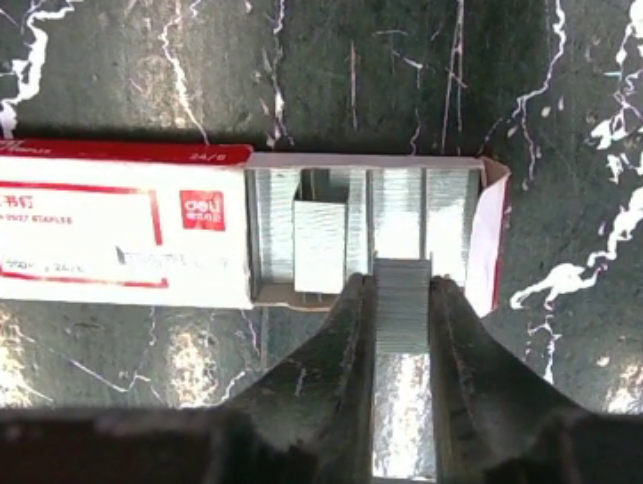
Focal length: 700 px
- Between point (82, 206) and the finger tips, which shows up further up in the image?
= point (82, 206)
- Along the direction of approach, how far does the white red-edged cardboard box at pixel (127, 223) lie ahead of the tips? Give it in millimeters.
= 19
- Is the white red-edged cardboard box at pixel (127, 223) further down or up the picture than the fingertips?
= up
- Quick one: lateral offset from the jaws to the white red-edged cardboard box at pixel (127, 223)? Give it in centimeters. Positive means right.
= -6.5
